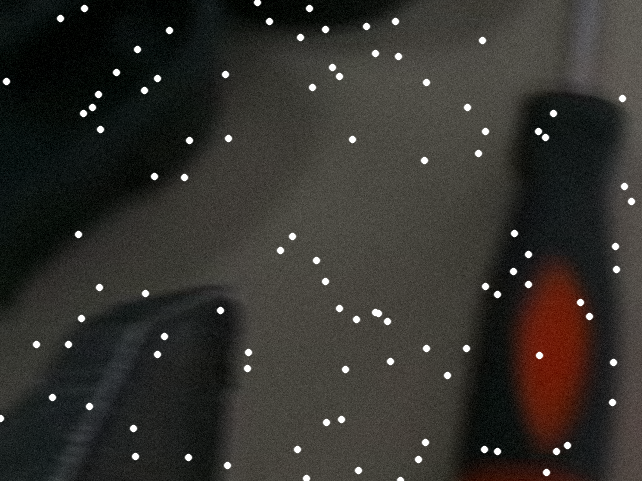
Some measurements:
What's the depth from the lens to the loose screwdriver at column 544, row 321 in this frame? ~16.0 cm
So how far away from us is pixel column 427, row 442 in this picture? ~15.9 cm
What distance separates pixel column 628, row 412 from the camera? ~16.0 cm
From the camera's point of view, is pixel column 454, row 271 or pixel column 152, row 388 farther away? pixel column 454, row 271
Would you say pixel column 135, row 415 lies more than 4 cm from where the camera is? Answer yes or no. yes
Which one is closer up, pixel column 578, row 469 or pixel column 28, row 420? pixel column 28, row 420
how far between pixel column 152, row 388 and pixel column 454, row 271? ~10.5 cm
